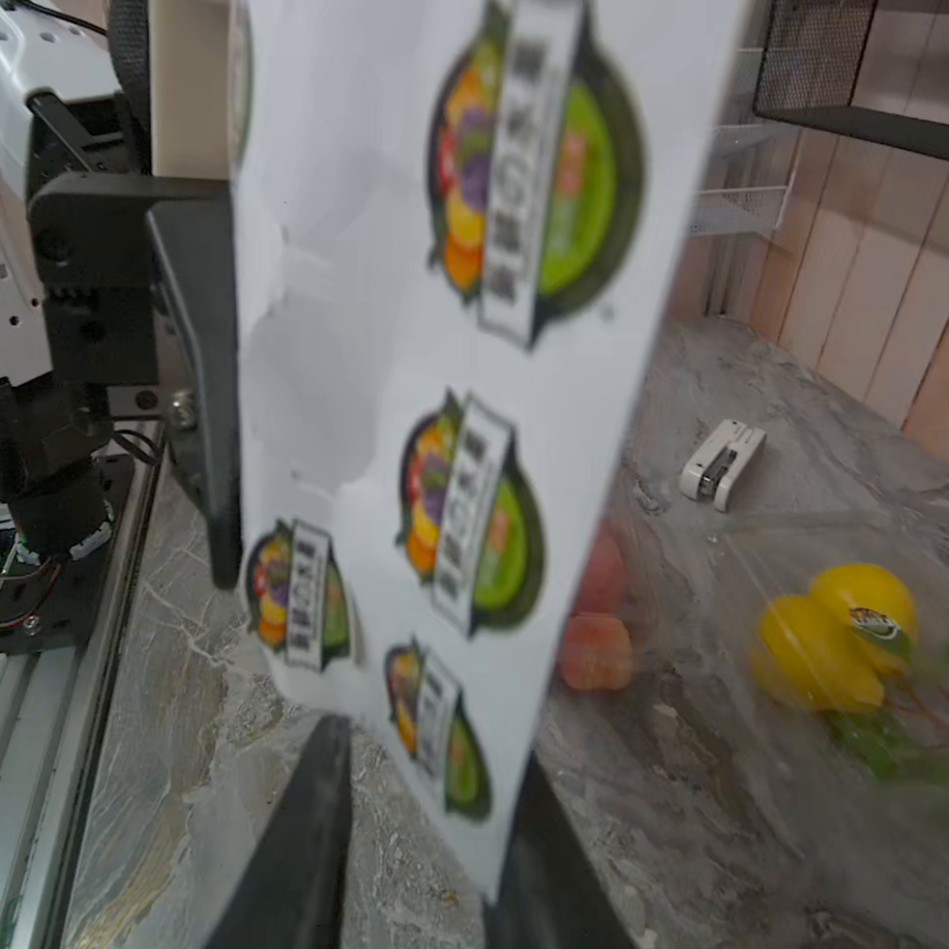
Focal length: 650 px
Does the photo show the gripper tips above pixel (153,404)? No.
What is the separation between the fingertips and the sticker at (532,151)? Roughly 8.1 cm.
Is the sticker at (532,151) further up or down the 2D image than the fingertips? Up.
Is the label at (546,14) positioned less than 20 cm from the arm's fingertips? yes
